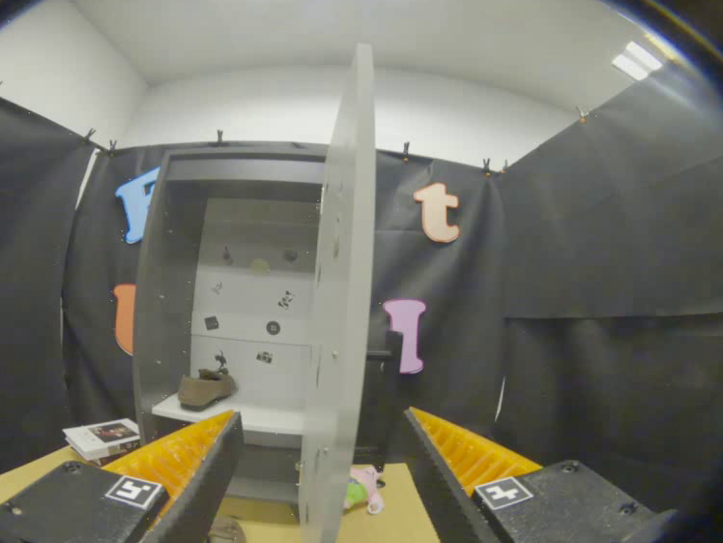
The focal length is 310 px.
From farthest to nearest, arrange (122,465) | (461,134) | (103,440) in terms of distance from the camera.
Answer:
(461,134), (103,440), (122,465)

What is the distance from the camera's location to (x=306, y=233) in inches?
34.76

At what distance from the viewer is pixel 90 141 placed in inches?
33.03

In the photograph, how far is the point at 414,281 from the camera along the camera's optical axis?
1.120 metres

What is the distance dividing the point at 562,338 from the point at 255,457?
1.027m

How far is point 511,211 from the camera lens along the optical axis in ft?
3.747

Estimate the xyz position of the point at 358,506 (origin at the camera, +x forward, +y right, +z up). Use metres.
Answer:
(0.570, 0.022, -0.679)

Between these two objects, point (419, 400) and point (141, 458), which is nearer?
point (141, 458)

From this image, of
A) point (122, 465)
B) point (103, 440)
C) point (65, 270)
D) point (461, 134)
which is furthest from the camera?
point (461, 134)

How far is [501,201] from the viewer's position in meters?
1.205

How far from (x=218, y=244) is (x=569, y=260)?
1.086m

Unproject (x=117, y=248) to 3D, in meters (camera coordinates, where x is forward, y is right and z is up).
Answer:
(0.927, -0.928, 0.125)

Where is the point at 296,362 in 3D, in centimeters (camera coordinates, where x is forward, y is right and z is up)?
(80.7, -17.5, -28.5)

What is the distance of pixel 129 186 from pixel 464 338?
1.504m

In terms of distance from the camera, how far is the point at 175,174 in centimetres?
57.1

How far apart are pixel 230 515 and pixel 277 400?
40.4 centimetres

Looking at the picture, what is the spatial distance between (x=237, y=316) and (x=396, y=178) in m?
0.846

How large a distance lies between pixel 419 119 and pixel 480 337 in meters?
1.151

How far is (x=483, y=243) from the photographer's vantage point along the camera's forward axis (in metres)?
1.173

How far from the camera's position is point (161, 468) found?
2.70 inches

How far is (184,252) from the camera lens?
69.9 cm

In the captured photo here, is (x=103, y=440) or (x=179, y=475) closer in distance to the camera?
(x=179, y=475)

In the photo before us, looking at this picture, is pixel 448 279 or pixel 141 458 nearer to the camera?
pixel 141 458
